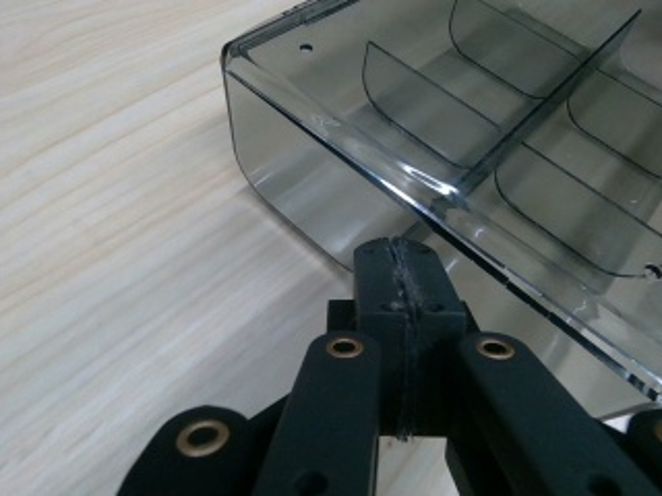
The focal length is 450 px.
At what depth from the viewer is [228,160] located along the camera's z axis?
16.0 centimetres

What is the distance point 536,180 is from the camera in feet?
0.544

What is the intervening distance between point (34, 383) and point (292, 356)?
0.213 feet

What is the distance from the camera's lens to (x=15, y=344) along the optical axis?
0.120m

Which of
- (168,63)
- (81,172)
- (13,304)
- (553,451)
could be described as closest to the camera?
(553,451)

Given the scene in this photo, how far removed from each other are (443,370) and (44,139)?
15.4 centimetres

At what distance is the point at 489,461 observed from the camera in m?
0.063

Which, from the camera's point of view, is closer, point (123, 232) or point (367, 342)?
point (367, 342)

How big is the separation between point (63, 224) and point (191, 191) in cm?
3.9

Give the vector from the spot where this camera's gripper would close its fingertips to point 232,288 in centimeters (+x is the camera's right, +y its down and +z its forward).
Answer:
(-4.4, 0.4, 2.1)

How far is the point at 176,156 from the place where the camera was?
15.8 cm

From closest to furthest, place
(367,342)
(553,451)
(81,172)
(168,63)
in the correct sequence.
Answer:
(553,451)
(367,342)
(81,172)
(168,63)

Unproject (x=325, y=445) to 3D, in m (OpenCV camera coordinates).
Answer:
(-0.001, 0.024, 0.053)

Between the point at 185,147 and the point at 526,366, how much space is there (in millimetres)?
136

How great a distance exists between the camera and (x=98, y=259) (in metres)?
0.135

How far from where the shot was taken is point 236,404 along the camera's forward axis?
0.117m

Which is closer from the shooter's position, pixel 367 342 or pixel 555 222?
pixel 367 342

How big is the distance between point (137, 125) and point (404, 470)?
0.470 ft

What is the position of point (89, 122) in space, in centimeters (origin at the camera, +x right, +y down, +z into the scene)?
(-8.5, -4.5, 16.3)

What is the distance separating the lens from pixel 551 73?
0.659 feet

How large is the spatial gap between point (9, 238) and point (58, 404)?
0.179 ft

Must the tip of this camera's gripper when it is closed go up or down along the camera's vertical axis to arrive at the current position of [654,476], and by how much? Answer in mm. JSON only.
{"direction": "down", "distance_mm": 19}

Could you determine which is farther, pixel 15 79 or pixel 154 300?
pixel 15 79

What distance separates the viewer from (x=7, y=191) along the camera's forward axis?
145 millimetres

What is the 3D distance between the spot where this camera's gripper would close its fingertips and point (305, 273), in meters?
0.034

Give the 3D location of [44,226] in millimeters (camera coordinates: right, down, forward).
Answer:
(-87, -7, 139)

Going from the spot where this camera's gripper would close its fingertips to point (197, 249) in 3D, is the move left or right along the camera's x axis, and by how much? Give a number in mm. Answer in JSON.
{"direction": "left", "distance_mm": 56}
